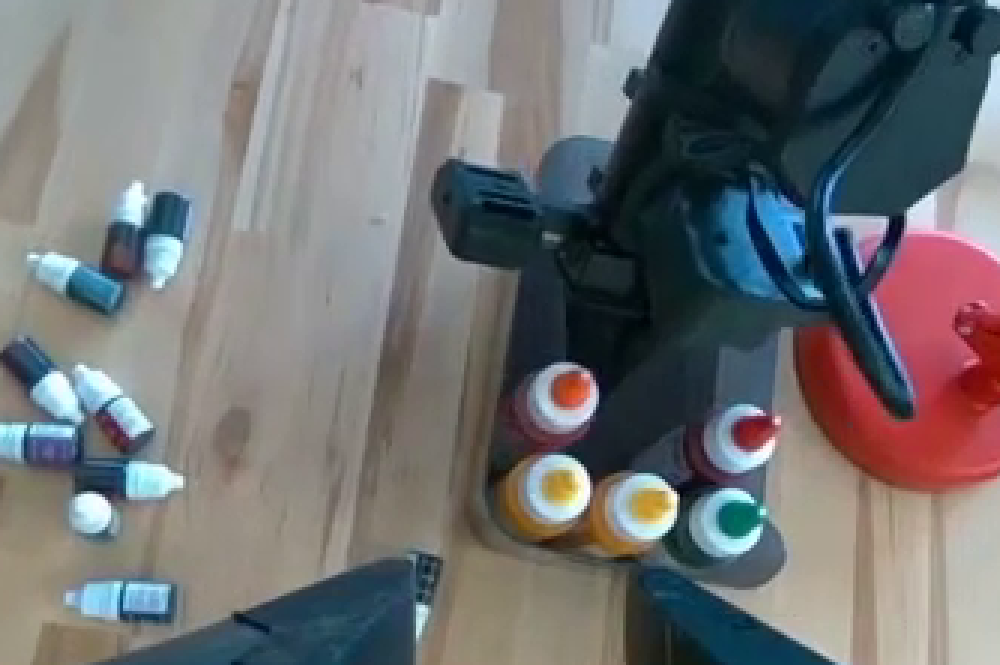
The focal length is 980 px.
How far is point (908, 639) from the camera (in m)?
0.512
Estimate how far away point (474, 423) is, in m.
0.500
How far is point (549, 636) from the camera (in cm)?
48.1
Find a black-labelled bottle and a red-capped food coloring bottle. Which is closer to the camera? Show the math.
Black-labelled bottle: pixel (25, 360), depth ≈ 45.3 cm
Red-capped food coloring bottle: pixel (552, 405), depth ≈ 39.9 cm
Compare the depths: 39.9 < 45.3
Closer: red-capped food coloring bottle
